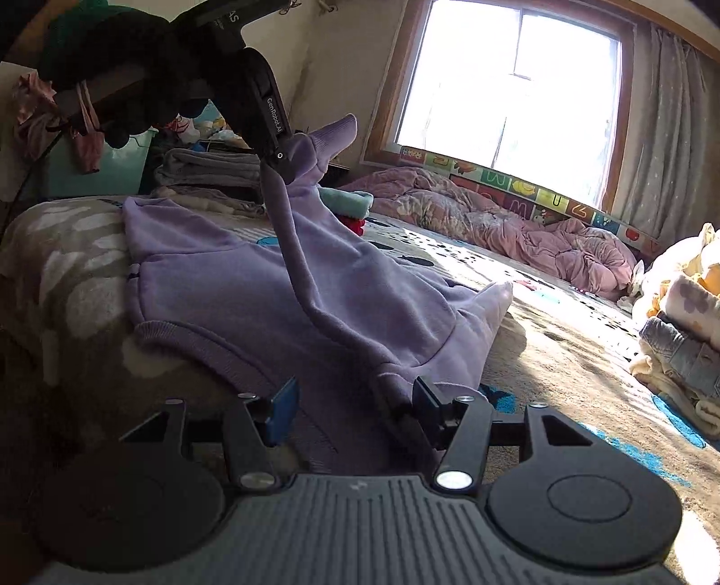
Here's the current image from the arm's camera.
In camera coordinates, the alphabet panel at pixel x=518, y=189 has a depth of 64.8in.
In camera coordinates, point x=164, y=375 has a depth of 6.9in.
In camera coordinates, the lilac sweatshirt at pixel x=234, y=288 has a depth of 10.6in.
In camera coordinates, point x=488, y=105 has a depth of 66.6in.
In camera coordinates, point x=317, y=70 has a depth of 82.4in.
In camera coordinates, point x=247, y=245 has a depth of 15.0in.
